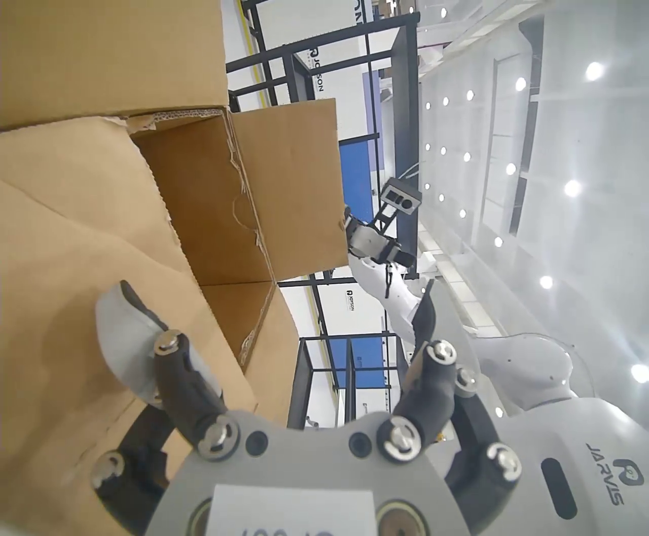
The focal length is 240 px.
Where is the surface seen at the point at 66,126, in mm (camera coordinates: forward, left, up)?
(95, 105, 63)

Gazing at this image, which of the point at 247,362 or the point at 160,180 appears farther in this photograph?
the point at 160,180

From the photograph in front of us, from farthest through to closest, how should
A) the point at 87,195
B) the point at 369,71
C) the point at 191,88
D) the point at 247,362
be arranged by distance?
the point at 369,71
the point at 247,362
the point at 191,88
the point at 87,195

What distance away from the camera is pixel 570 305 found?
350.2cm

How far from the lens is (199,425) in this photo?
6.4cm

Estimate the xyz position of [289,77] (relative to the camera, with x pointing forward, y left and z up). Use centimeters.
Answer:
(69.2, 6.0, 57.2)

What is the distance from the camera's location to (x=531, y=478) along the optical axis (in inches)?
10.89

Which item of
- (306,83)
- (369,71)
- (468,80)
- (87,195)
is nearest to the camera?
(87,195)

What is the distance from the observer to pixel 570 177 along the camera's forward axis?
3.38 meters

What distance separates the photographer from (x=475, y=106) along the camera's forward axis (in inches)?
179.01

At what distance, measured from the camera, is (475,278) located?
196.26 inches

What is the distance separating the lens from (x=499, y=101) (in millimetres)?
4172

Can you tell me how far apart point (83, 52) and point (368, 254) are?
37.7cm

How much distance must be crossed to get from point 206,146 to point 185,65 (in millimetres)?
117

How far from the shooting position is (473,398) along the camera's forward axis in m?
0.08

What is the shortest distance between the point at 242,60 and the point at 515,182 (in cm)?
542.3

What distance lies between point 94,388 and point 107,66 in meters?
0.15

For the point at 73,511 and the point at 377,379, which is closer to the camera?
the point at 73,511

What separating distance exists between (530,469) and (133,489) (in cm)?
45.1

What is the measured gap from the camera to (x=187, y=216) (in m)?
0.33

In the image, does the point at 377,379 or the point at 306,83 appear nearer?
the point at 306,83

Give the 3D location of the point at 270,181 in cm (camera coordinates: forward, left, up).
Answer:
(31.5, 5.2, 11.9)

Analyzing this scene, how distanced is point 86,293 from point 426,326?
0.14 metres
